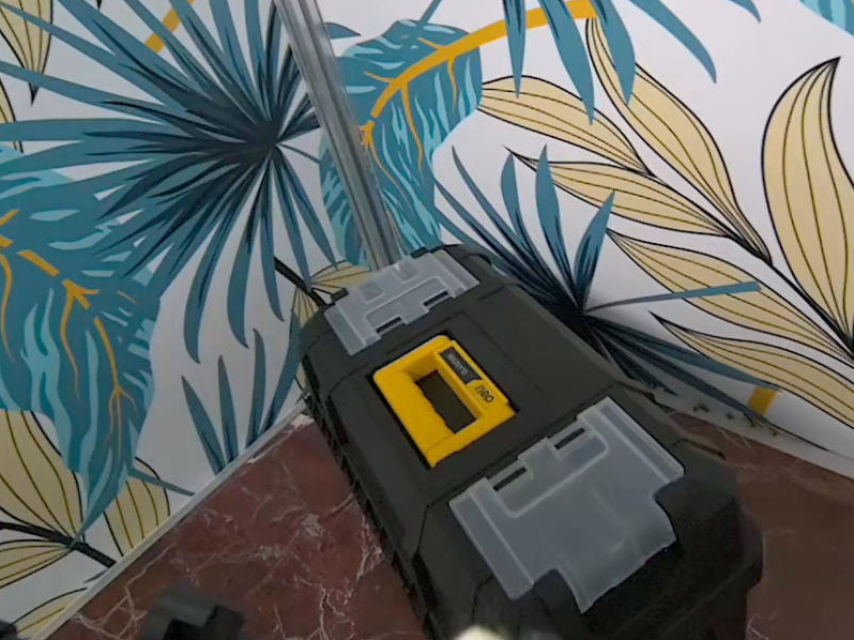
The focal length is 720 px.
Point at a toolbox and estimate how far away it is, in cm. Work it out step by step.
Location: (547, 504)
Edge pixels: (417, 608), (620, 373)
Apparent size = √((620 − 417)² + (608 − 373)²) = 311 px
True size ≈ 20.2 cm
Depth = focal length × true size / apparent size = 720 × 20.2 / 311 = 46.8 cm
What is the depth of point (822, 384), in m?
0.647
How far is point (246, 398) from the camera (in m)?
0.884
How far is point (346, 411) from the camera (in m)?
0.578
